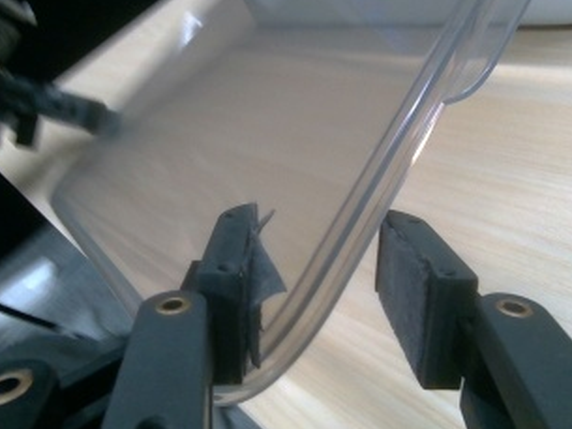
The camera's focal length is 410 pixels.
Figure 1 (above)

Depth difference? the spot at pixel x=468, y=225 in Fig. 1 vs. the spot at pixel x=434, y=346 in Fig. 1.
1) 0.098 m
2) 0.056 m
1

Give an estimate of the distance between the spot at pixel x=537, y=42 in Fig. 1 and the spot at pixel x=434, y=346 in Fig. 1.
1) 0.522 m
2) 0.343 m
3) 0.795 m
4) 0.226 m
4

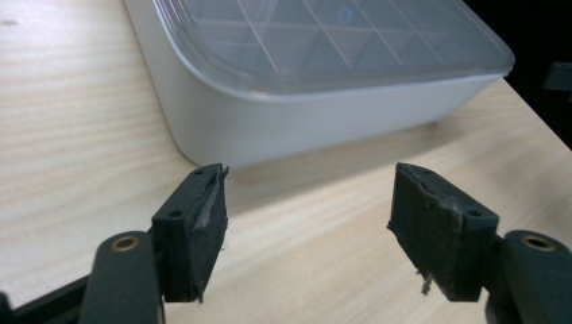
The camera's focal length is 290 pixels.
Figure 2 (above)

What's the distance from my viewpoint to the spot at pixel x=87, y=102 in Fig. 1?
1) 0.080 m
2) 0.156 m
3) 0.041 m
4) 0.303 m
4

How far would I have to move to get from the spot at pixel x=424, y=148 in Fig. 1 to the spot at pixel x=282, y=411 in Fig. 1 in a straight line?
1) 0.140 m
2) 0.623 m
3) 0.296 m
1

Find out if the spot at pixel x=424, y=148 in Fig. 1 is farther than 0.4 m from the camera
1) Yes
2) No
2

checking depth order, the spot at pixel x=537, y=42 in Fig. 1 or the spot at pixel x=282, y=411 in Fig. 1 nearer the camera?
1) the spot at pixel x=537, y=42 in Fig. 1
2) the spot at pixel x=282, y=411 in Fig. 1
2

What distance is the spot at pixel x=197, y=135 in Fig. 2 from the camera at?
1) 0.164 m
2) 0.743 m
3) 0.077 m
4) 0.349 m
1

